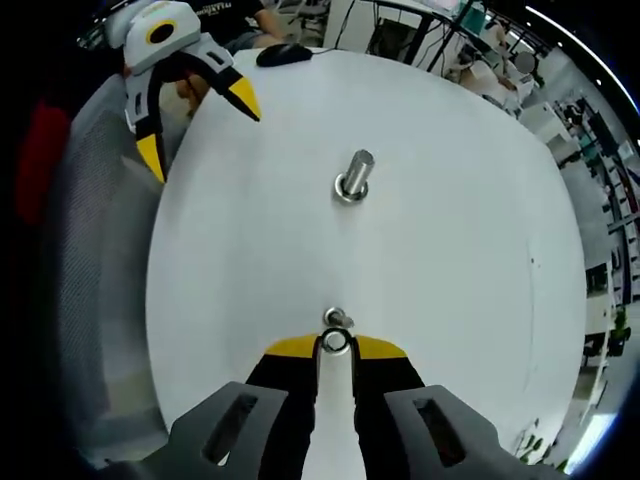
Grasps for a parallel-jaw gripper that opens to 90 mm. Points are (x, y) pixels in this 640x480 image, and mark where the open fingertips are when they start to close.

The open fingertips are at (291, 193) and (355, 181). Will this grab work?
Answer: No

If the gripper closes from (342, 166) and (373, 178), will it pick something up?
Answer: Yes

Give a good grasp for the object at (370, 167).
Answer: [[336, 168], [375, 186]]

